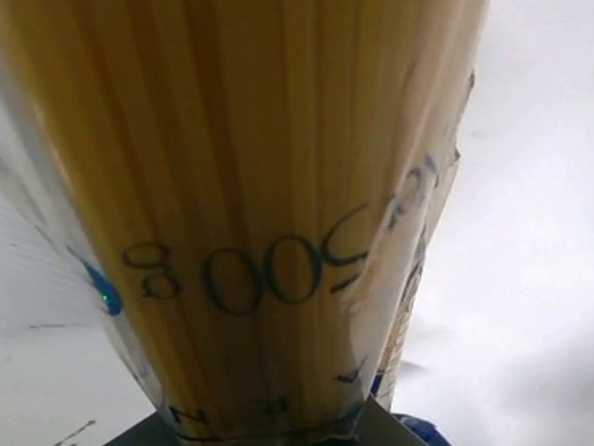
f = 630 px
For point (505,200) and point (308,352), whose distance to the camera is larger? point (505,200)
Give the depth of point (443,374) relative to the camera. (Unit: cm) 26.5 cm
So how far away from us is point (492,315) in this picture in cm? 23.9 cm
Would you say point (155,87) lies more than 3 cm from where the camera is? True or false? true
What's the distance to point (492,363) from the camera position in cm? 27.5 cm
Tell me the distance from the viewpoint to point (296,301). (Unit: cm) 6.4 cm
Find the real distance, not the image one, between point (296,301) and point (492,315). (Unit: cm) 19.3 cm
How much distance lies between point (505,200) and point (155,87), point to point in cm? 15.4 cm
